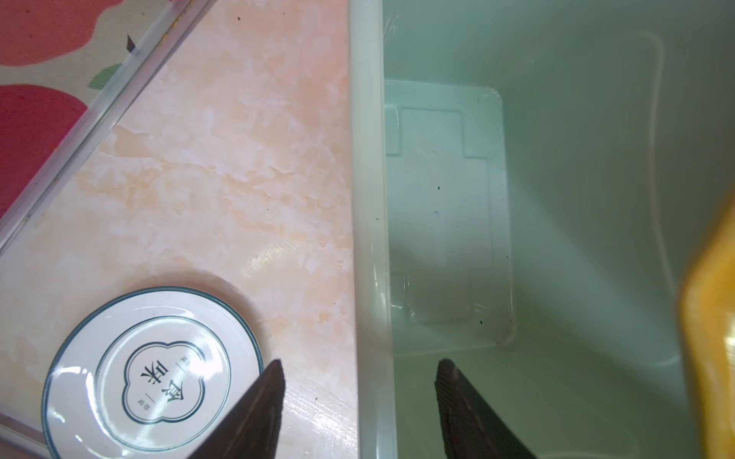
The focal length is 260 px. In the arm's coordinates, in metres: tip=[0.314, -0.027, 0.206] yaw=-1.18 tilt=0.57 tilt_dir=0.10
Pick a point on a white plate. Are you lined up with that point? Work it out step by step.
White plate: at (154, 367)
Where the gripper would land: (355, 360)
Error right in the image ≈ -0.168 m
Error up in the image ≈ -0.064 m
Image right, in the arm's axes = (cos(yaw), sin(yaw)) = (cos(-1.18), sin(-1.18)) = (0.381, -0.925)
Image up, in the arm's axes = (-sin(yaw), cos(yaw)) = (0.925, 0.381)
Move = error right * image right + error up * image up = -0.168 * (0.381, -0.925) + (-0.064) * (0.925, 0.381) = (-0.123, 0.131) m
Goal = tip + move = (0.314, -0.027) + (-0.123, 0.131) = (0.191, 0.104) m
Distance to move = sqrt((-0.123)^2 + 0.131^2) = 0.180 m
Lined up (within 0.02 m)? 0.180 >= 0.02, so no
